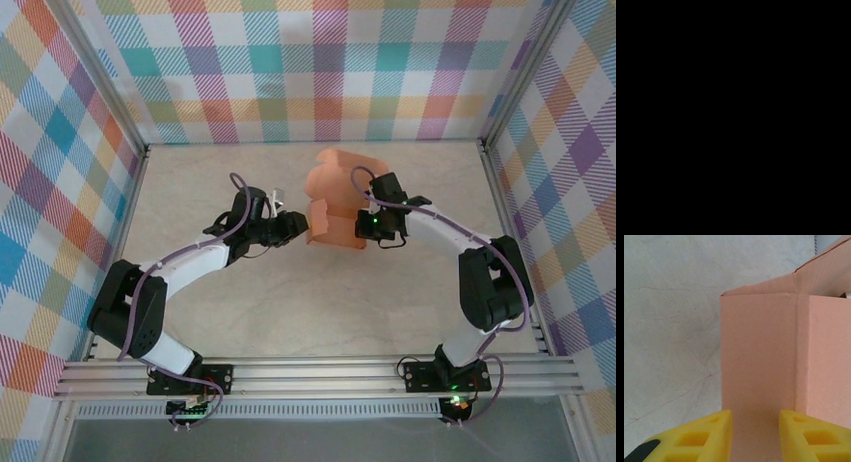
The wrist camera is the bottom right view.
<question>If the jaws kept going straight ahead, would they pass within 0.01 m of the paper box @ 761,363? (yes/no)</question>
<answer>no</answer>
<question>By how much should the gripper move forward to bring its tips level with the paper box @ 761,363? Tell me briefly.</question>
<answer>The gripper's remaining advance to be level with the paper box @ 761,363 is 14 mm.</answer>
